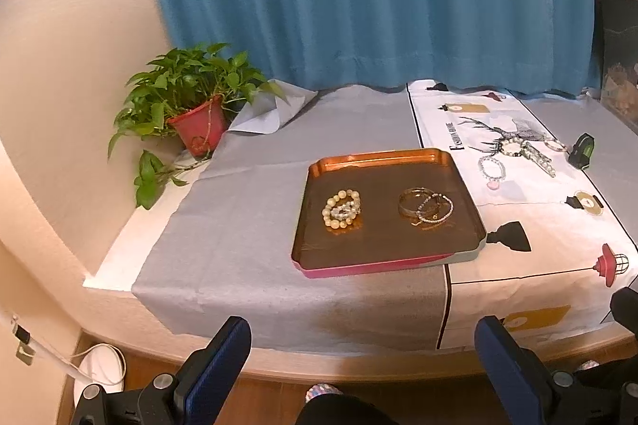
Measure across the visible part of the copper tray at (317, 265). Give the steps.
True span: about 25.7 cm
Edges: (298, 219), (474, 203)
Span in the image = sqrt((474 - 298)^2 + (219 - 203)^2) = 177 px
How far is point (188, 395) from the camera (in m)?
0.063
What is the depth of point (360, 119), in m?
0.661
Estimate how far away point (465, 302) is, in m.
0.324
